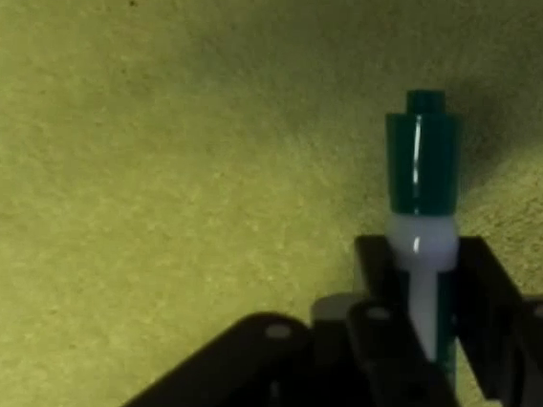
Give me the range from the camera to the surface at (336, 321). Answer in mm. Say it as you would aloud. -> one hundred thirty-five millimetres
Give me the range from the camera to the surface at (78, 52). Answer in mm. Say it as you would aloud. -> two hundred millimetres
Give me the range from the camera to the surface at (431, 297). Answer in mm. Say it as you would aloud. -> one hundred fifty-nine millimetres
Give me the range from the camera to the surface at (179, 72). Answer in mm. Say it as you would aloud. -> one hundred ninety-eight millimetres
